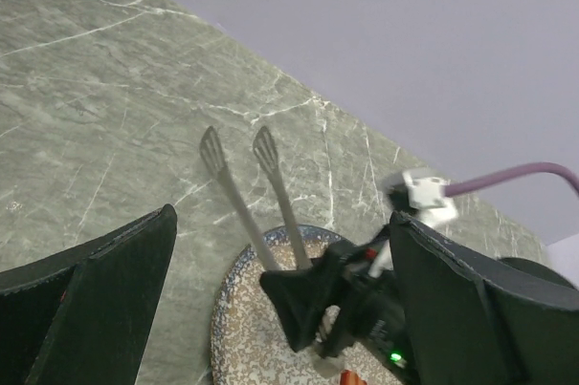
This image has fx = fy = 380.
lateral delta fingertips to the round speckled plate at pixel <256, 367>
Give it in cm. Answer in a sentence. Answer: In the left-right direction, the round speckled plate at pixel <256, 367> is displaced from the claw by 3.2 centimetres to the left.
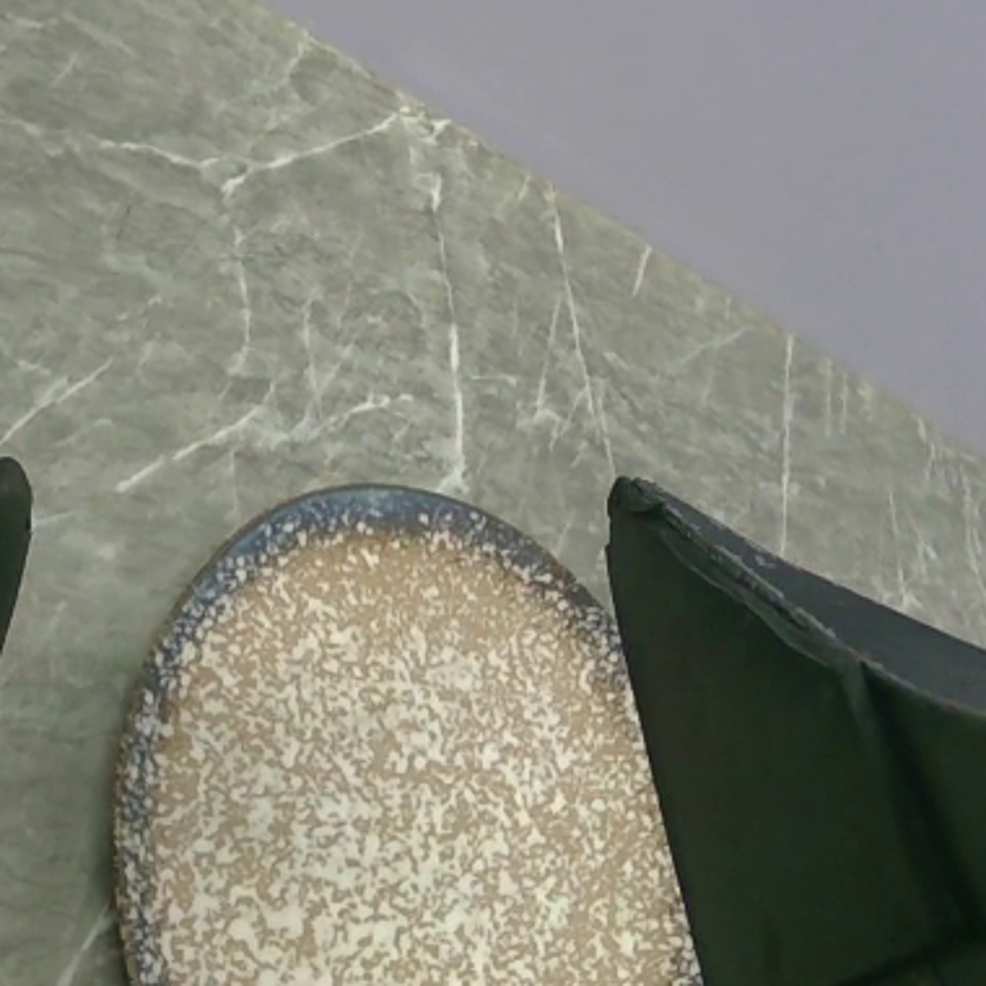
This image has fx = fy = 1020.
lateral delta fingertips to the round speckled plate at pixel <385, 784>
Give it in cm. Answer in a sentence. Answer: In the left-right direction, the round speckled plate at pixel <385, 784> is displaced from the claw by 1.7 centimetres to the right.
